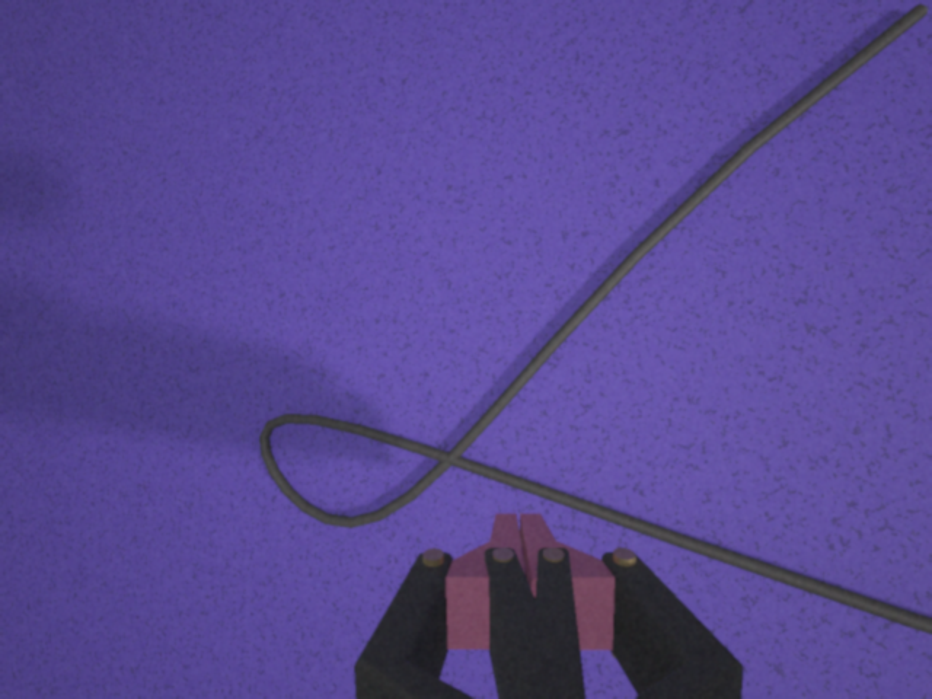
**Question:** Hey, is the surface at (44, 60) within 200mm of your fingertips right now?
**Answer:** no

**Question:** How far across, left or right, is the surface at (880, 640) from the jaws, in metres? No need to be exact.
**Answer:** right by 0.11m

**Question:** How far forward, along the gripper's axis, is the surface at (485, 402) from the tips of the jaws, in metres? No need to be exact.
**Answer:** approximately 0.05m

